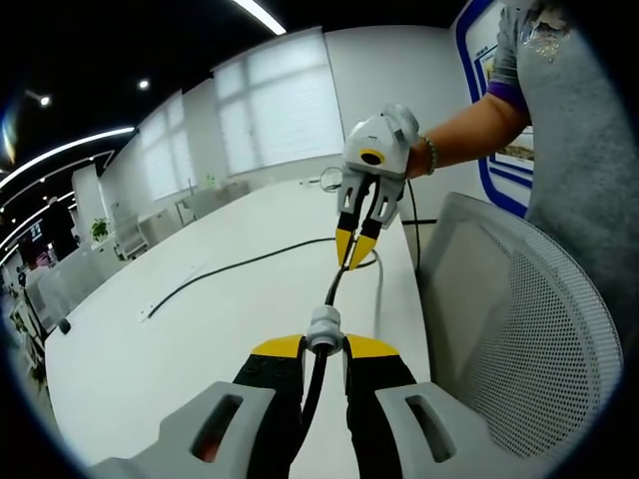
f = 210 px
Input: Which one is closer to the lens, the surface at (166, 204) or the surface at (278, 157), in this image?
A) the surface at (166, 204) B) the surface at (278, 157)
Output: B) the surface at (278, 157)
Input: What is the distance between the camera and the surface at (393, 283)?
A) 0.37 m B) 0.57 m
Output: A) 0.37 m
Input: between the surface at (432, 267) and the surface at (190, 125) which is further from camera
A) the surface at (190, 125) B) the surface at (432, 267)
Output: A) the surface at (190, 125)
